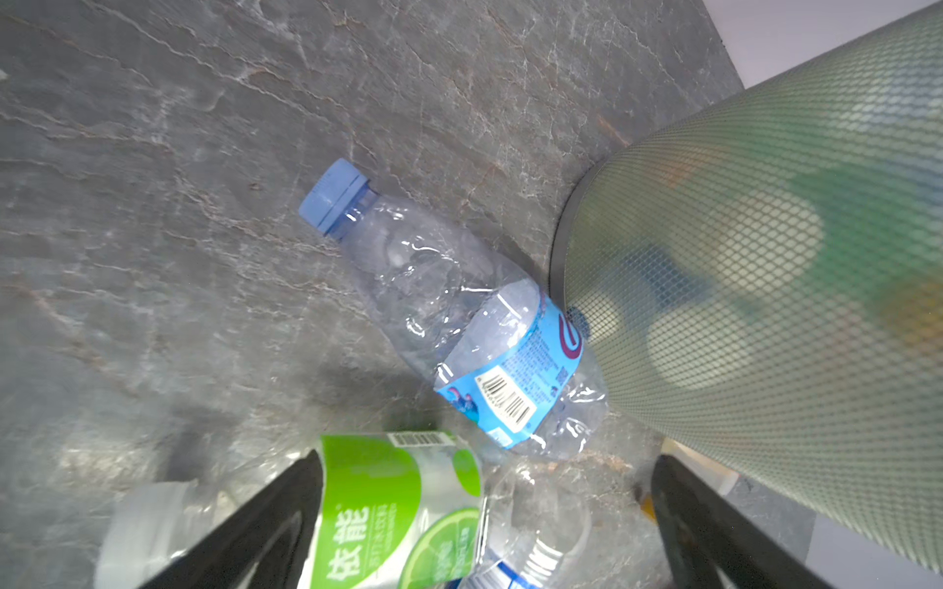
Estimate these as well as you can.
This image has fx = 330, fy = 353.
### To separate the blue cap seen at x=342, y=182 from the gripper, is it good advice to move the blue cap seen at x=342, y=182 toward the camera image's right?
no

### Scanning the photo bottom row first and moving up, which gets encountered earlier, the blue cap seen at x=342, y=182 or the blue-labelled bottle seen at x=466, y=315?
the blue-labelled bottle

